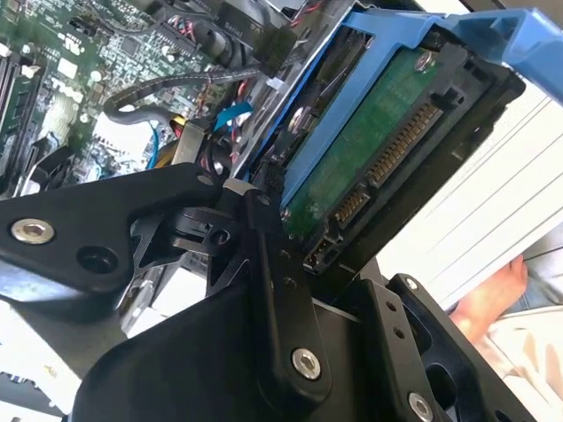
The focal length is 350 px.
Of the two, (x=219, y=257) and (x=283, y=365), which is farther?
(x=219, y=257)

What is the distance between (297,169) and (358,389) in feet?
0.279

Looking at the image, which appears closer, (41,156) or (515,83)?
(515,83)

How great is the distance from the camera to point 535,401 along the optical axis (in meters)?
0.534

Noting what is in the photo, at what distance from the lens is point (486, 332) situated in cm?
60.9

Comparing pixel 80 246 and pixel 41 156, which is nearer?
pixel 80 246

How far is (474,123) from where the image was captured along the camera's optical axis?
8.6 cm

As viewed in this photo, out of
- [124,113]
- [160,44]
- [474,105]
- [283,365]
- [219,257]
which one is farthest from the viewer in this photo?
[160,44]

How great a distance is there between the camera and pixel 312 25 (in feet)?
0.652

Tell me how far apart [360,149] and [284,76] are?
0.118m

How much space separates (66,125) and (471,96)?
33.2cm

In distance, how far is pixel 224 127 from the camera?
264 mm

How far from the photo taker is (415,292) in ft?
0.377

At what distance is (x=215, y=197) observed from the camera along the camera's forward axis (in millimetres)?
107

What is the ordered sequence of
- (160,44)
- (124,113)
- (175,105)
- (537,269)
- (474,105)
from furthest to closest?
(537,269) > (175,105) > (160,44) > (124,113) > (474,105)

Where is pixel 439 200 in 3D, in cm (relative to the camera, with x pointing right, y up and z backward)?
(17.3, 1.1, -38.3)

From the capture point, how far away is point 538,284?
0.643m

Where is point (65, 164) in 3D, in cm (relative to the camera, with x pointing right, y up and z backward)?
(-18.8, 4.0, -30.2)

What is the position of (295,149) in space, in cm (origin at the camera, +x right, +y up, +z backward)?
(0.6, 2.7, -15.2)

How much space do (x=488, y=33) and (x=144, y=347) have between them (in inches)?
4.04

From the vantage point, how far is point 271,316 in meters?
0.071

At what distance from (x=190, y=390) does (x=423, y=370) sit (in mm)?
53
